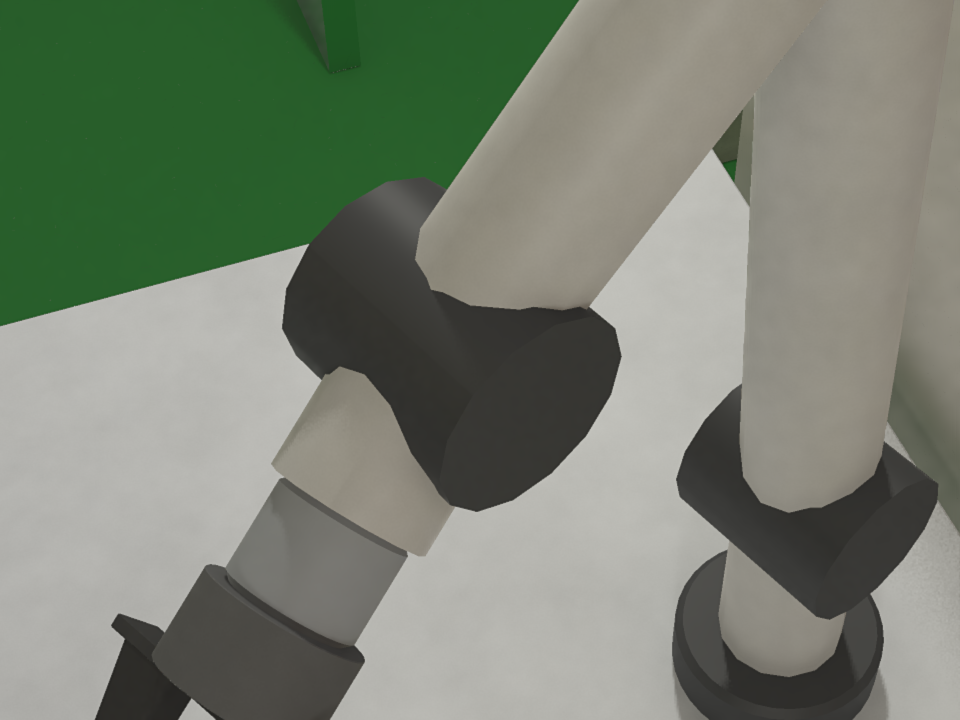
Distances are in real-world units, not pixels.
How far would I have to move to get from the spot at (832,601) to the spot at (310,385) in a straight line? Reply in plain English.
A string stretched from the spot at (832,601) to the spot at (310,385) would measure 15.4 in.

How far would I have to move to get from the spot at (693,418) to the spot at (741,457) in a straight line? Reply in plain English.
A string stretched from the spot at (693,418) to the spot at (741,457) would measure 9.8 in.

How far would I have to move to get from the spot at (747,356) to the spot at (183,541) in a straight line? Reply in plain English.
A string stretched from the spot at (747,356) to the spot at (183,541) would measure 15.9 in.

